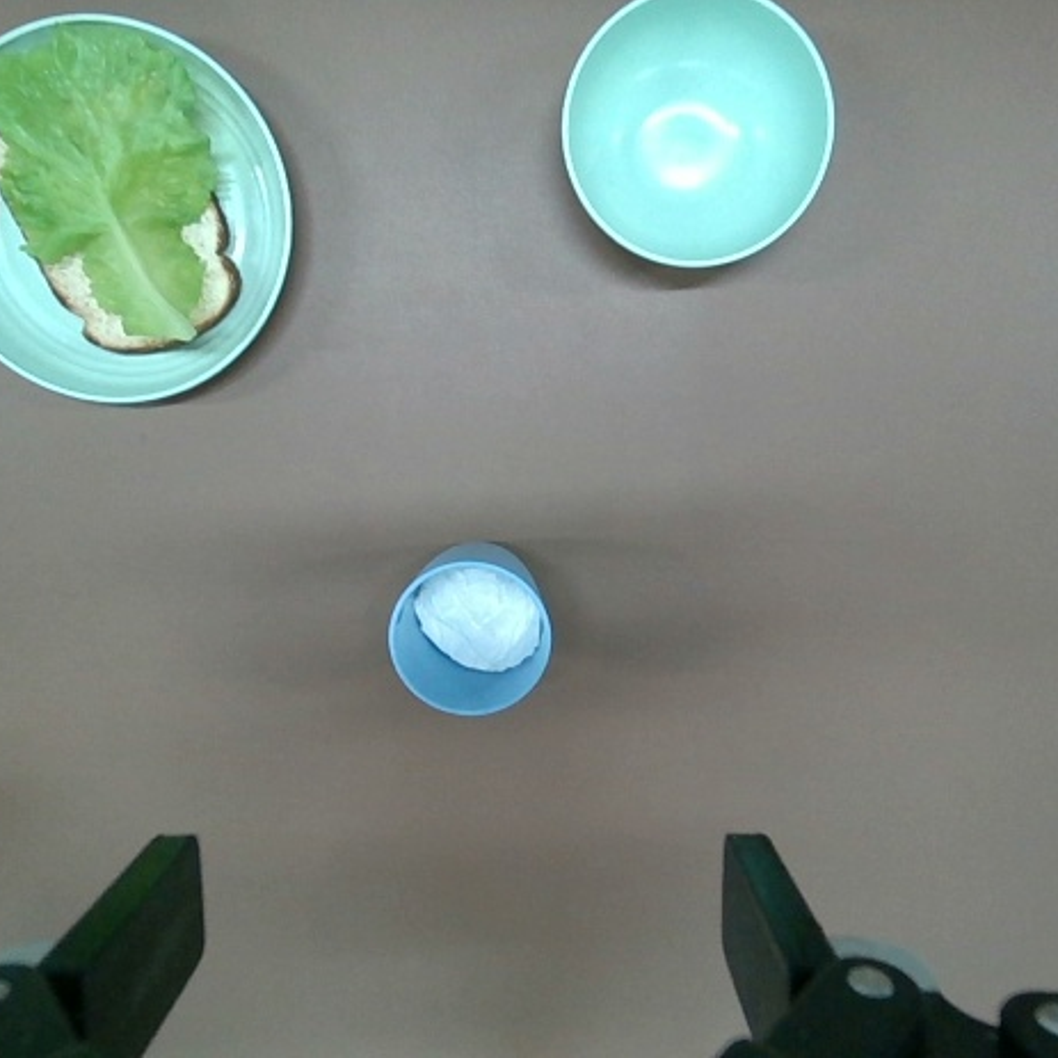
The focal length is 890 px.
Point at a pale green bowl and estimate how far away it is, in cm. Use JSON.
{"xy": [700, 99], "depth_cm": 47.1}
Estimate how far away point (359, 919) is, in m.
0.572
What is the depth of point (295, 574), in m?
0.530
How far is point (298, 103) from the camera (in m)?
0.482
